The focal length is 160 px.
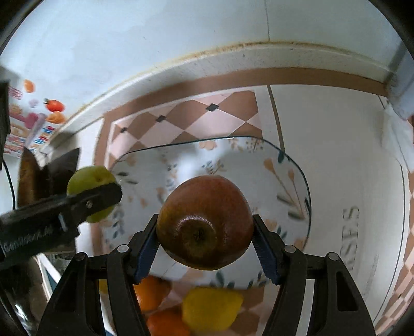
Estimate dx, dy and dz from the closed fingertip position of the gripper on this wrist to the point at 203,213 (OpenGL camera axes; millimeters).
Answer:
(-2, 18, 55)

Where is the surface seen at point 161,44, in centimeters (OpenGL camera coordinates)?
(-5.7, 17.1, -14.9)

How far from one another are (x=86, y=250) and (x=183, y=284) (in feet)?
0.779

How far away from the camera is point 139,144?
226 mm

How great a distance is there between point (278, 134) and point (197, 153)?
9.5 centimetres

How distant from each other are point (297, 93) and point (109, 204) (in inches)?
9.57

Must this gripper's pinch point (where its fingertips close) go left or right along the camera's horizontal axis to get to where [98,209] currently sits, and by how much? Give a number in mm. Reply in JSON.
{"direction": "left", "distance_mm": 85}

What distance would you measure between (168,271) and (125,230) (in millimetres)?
88

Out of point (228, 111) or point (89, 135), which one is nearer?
point (228, 111)

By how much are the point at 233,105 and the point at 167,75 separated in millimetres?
110

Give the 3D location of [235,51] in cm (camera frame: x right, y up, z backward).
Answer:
(3.7, 15.9, -15.6)

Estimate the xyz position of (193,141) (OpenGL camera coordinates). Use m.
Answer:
(-0.015, 0.041, -0.189)

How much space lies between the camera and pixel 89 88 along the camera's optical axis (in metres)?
0.201

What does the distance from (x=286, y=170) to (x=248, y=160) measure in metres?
0.039

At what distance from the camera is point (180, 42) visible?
0.150 meters

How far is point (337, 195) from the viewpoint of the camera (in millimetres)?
131

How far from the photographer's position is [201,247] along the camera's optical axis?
0.249ft

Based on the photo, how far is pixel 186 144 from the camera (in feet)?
0.596

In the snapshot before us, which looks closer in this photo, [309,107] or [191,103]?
[309,107]

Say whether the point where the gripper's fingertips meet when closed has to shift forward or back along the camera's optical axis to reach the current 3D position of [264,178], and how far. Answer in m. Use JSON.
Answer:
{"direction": "forward", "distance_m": 0.022}

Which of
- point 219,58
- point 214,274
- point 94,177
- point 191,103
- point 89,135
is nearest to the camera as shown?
point 94,177

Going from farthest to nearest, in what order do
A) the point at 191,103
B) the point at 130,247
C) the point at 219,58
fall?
the point at 191,103
the point at 219,58
the point at 130,247

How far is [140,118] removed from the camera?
0.776 ft

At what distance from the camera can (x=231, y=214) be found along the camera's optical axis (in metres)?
0.077

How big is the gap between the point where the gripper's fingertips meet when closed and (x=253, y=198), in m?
0.056

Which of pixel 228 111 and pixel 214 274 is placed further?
pixel 228 111

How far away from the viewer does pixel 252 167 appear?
6.16 inches
